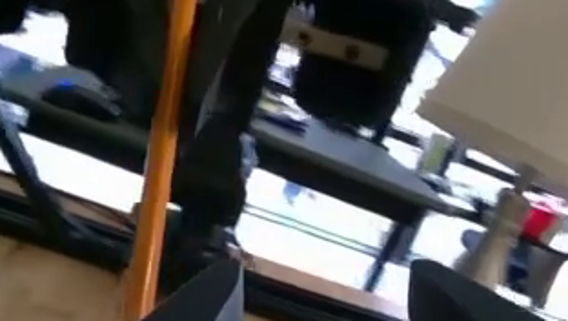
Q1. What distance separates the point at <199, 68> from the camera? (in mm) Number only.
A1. 184

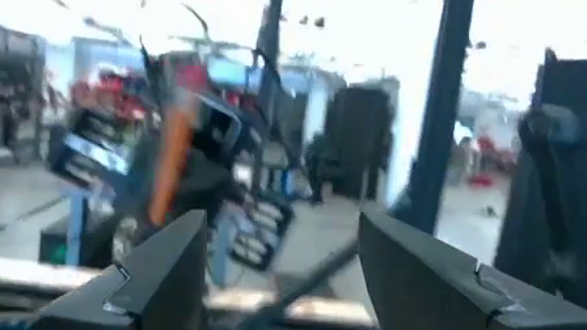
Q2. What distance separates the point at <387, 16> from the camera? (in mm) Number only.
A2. 4589

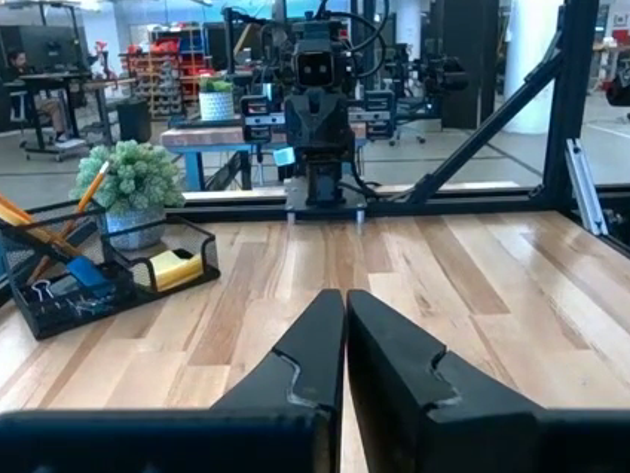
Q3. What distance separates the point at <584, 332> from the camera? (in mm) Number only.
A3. 446

